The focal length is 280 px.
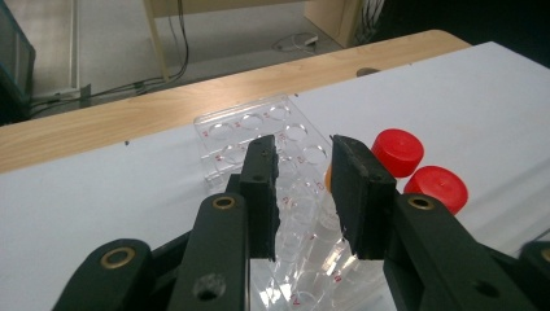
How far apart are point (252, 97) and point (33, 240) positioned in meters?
0.267

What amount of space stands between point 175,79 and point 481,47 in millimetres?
1417

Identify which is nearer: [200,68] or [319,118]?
[319,118]

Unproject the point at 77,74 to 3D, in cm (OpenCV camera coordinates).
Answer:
(-108.8, -44.7, 153.8)

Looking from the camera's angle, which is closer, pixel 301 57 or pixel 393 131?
pixel 393 131

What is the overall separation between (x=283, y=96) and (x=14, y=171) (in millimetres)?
252

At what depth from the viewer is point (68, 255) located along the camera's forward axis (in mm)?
206

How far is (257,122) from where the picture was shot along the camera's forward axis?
21.0cm

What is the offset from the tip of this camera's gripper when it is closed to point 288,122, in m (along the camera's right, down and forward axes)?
(0.001, -0.027, 0.101)

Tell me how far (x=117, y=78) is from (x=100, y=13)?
0.945m

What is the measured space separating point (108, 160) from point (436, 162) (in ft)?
1.071

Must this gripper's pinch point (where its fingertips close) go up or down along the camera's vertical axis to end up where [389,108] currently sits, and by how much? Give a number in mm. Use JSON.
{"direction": "up", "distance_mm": 60}

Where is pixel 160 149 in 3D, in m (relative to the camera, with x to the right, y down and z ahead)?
(-0.114, -0.006, 0.280)

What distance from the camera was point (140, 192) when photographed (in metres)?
0.246

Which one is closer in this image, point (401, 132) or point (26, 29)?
point (401, 132)

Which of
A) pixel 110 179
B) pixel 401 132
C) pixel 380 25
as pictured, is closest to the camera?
pixel 401 132

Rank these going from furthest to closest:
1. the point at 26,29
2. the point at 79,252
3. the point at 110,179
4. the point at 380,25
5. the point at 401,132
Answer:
the point at 26,29 → the point at 380,25 → the point at 110,179 → the point at 79,252 → the point at 401,132

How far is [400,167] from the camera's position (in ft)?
0.384

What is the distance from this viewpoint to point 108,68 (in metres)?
1.604

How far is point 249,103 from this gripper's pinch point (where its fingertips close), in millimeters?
122

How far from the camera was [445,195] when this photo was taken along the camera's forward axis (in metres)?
0.105

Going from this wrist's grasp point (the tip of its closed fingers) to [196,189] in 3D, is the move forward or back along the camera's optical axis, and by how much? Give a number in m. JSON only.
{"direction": "forward", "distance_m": 0.140}

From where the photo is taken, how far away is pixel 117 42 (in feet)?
5.924

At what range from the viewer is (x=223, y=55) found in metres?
1.750

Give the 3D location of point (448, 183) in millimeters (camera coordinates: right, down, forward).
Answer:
(67, 11, 108)

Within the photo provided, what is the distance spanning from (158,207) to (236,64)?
1563 mm

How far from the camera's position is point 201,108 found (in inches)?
14.12
